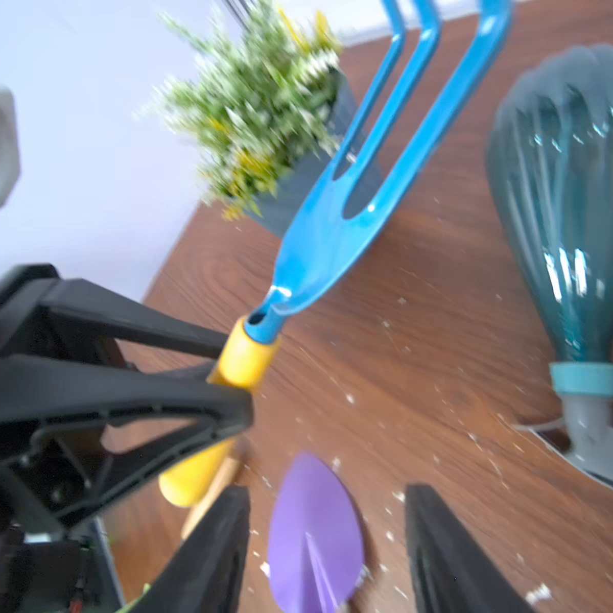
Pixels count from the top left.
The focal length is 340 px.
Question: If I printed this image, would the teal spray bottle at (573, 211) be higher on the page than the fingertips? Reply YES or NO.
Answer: YES

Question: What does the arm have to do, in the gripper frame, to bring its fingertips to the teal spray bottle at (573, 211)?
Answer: 139 mm right; 48 mm up; 129 mm forward

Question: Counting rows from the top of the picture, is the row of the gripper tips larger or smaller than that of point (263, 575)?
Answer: smaller

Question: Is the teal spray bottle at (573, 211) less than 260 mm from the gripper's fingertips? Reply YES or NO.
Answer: YES

